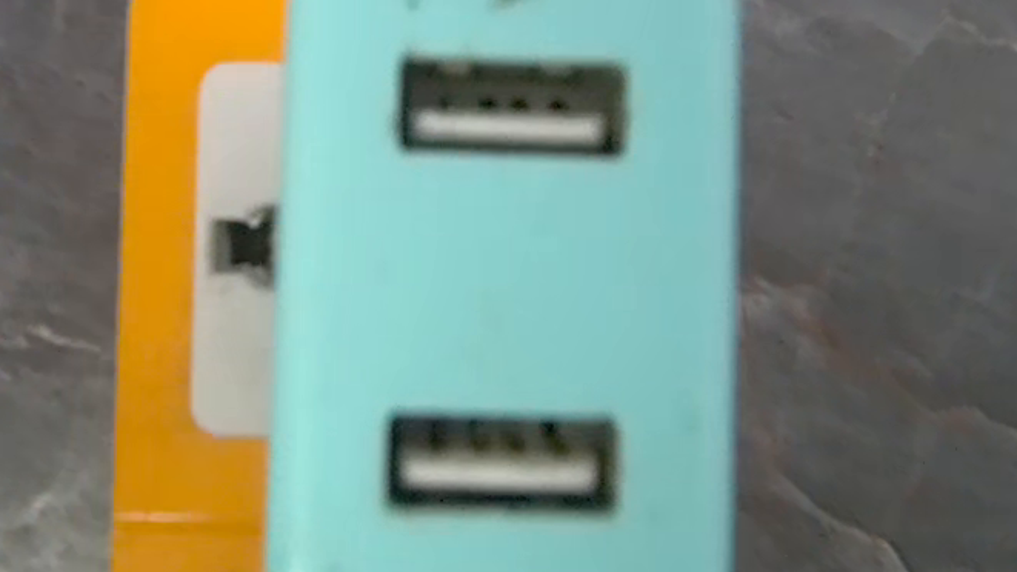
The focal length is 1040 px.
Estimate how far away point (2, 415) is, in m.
0.13
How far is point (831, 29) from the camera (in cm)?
13.4
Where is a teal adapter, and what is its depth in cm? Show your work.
Position in the image: (505, 229)
Opposite edges: (276, 285), (734, 298)
Size in the image = sqrt((734 - 276)**2 + (298 - 285)**2) = 458 px
Physical size ~ 2.5 cm
Distance = focal length * physical size / size in the image = 1040 * 2.5 / 458 = 5.7 cm
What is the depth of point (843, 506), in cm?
13.0
